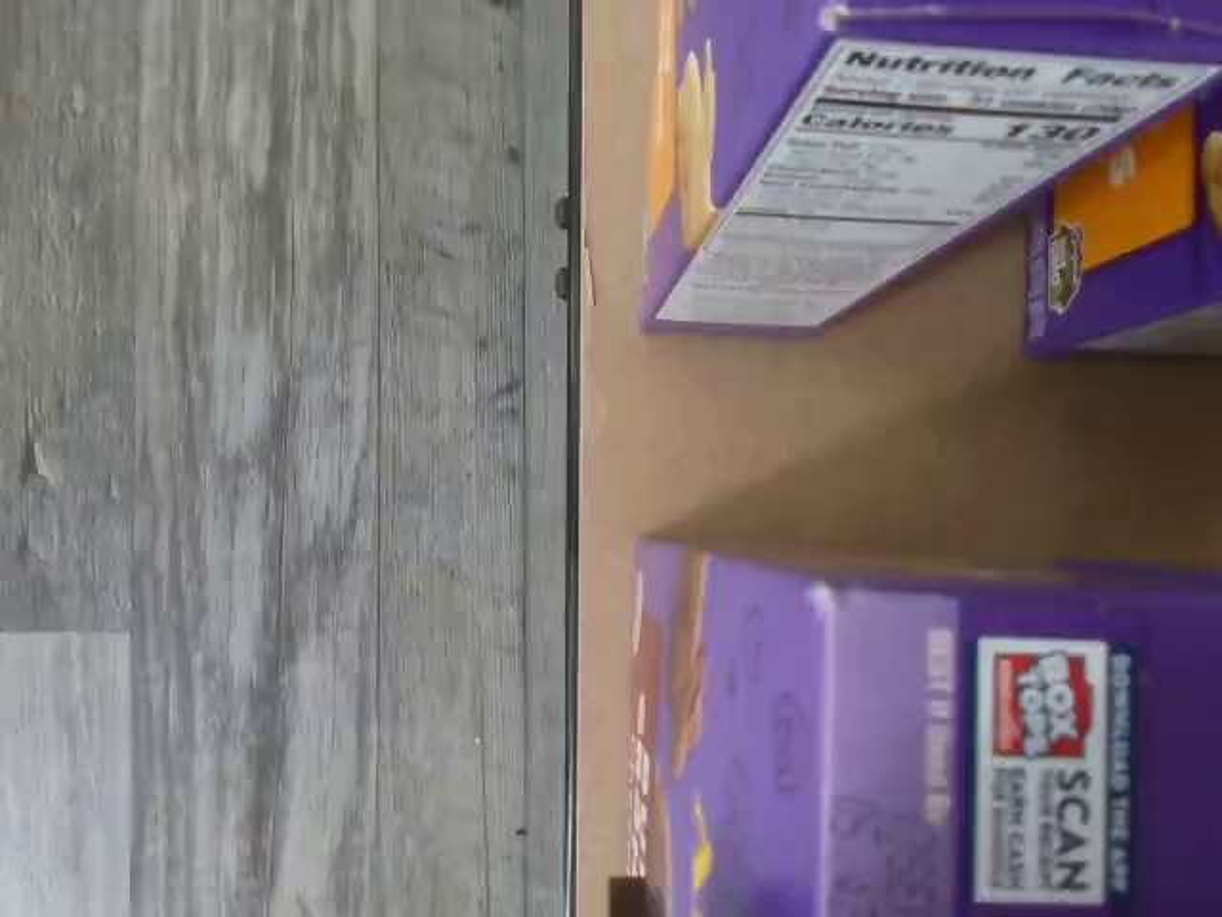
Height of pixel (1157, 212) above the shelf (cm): 6.8
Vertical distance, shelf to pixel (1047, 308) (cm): 1.6
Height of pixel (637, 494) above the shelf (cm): 0.0
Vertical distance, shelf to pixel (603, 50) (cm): 0.0
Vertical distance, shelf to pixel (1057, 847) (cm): 20.2
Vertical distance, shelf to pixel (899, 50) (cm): 19.5
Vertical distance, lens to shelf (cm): 31.1
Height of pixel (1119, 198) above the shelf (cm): 5.3
